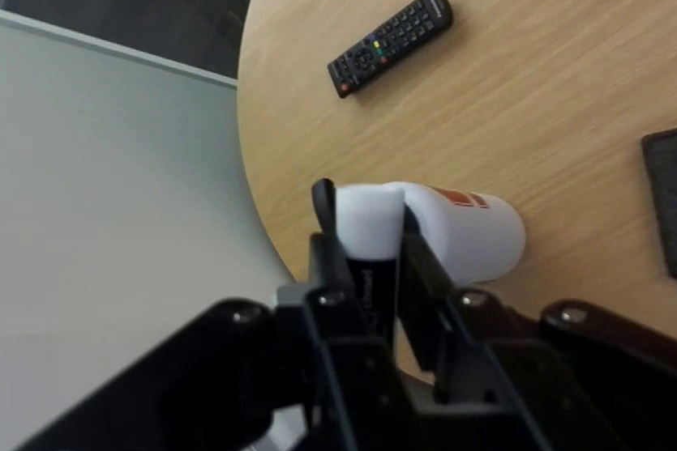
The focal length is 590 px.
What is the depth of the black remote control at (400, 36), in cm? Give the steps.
Physical span ≈ 15.6 cm
Edge pixels: (334, 85), (448, 2)
Span in the image = √((448 - 334)² + (85 - 2)²) = 141 px
Depth = focal length · physical span / span in the image = 590 · 15.6 / 141 = 65.3 cm
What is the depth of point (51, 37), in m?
1.066
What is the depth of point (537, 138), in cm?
60.4
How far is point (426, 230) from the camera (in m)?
0.448
